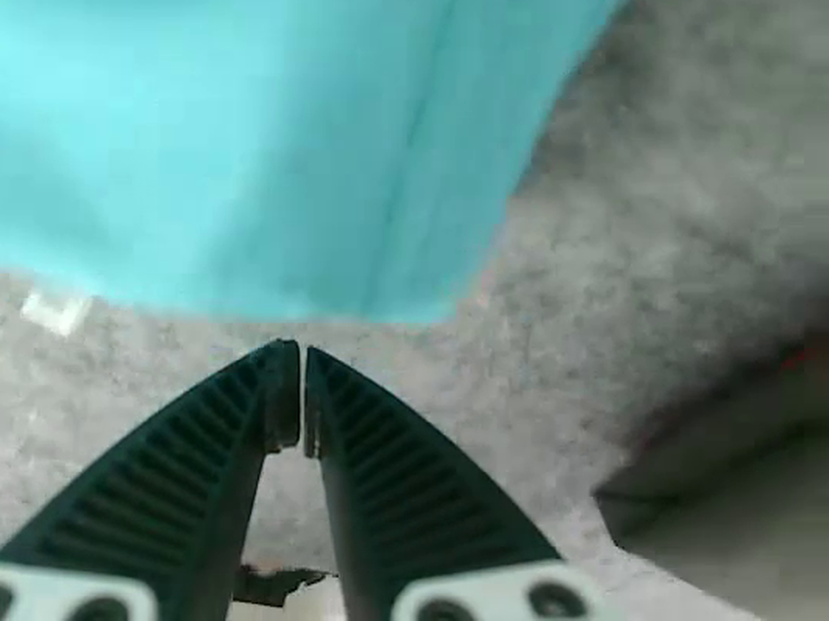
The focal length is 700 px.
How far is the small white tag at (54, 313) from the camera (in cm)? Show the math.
Real span ≈ 1.5 cm
Edges: (22, 309), (83, 317)
Span in pixels = √((83 - 22)² + (317 - 309)²) = 62 px
Depth = focal length · real span / span in pixels = 700 · 1.5 / 62 = 16.9 cm
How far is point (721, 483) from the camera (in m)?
0.153
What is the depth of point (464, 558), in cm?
8.2
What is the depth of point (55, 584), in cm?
7.1
